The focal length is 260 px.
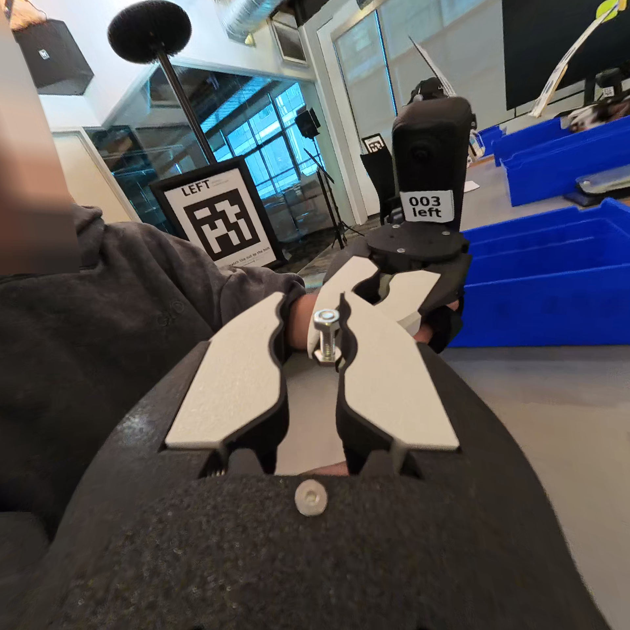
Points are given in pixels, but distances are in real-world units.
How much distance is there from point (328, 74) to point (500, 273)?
210.51 inches

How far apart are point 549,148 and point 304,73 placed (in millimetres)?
4594

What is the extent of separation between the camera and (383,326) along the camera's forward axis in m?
0.10

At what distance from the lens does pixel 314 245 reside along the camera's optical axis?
463.0cm

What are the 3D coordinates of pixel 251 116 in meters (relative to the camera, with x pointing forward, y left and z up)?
(4.520, 1.086, 3.387)

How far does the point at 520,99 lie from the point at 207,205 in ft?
11.97

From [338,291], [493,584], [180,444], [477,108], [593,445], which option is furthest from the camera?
[477,108]

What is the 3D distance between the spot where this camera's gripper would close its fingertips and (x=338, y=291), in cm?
3.7

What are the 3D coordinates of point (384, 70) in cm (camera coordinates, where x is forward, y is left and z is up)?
(397.7, -104.4, 368.0)

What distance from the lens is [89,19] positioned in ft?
7.68

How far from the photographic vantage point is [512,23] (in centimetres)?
245.3

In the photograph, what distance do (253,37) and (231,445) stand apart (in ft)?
15.21

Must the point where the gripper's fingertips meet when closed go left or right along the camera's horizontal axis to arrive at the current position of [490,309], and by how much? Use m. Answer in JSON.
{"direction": "right", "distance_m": 0.209}

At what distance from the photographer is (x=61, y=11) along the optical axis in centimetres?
239.7

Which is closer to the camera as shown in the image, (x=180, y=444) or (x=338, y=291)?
(x=180, y=444)

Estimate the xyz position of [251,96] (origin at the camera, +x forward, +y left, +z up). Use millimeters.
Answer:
(4217, 1013, 3489)

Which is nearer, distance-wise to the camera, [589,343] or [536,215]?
[589,343]

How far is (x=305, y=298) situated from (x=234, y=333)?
0.39 metres

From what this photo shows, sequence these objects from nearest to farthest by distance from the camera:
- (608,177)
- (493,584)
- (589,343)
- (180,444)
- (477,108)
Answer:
(493,584) → (180,444) → (589,343) → (608,177) → (477,108)

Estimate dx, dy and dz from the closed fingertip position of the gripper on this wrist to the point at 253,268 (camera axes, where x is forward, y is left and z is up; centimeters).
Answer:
(39.1, 12.4, 8.4)

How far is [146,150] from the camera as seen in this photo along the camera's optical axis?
3.67 meters

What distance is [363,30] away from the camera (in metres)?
3.84

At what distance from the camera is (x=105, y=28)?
2.32 metres

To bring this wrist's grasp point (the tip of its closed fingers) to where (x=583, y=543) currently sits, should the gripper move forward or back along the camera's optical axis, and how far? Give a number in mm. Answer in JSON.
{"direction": "forward", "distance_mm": 33}

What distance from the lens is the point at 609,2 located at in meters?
2.17

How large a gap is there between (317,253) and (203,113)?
113.61 inches

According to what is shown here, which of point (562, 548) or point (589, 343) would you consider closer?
point (562, 548)
